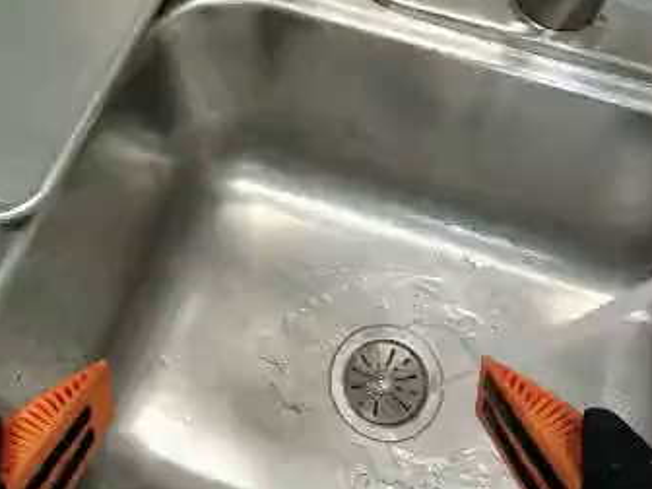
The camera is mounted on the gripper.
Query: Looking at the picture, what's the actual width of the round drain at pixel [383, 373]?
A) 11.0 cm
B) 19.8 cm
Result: A
